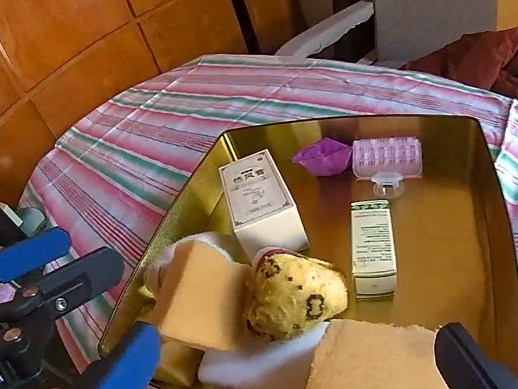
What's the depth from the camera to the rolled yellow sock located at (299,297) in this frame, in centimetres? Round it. 19 centimetres.
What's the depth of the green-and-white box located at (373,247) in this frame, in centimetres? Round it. 24 centimetres.
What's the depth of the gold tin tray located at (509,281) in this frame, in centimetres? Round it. 19 centimetres.
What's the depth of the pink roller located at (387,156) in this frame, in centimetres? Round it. 30 centimetres.
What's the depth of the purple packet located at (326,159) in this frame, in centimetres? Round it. 32 centimetres.
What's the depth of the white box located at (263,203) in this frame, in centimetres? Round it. 27 centimetres.
